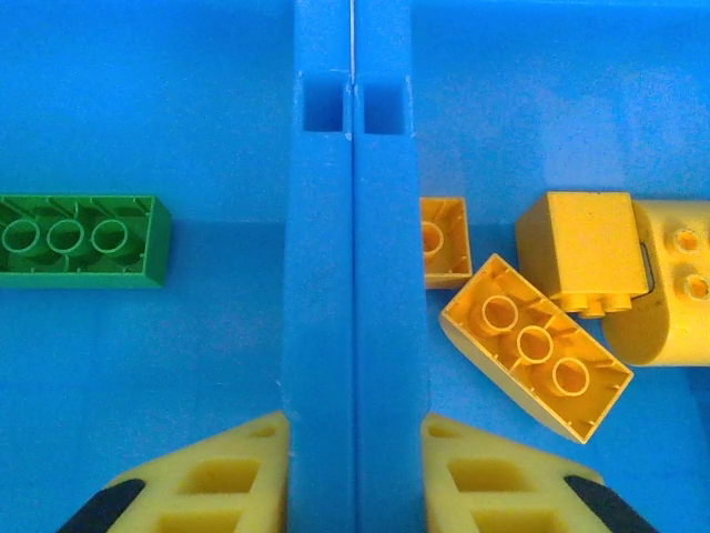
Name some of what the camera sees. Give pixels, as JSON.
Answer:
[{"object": "green oblong brick", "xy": [78, 239]}]

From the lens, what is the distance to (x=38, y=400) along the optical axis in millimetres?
134

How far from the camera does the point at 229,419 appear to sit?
0.13 meters

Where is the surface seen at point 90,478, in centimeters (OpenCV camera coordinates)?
(-7.7, 6.3, 12.9)

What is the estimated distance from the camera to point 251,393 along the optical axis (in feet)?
0.45

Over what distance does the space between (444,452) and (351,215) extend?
0.04 metres

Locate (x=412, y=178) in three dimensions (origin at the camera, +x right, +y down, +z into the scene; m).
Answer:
(0.010, -0.014, 0.070)

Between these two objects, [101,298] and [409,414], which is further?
[101,298]

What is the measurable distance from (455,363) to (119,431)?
109 millimetres

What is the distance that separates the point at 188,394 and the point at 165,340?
0.02m

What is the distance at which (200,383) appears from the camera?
13.7 cm

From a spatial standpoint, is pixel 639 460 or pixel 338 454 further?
pixel 639 460

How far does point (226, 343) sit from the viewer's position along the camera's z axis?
0.461 feet

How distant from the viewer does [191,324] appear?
142 millimetres

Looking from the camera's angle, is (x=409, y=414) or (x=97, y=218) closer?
(x=409, y=414)

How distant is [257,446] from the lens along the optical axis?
0.07 metres

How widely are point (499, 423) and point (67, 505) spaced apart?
0.440ft

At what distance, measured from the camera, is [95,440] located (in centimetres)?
13.2
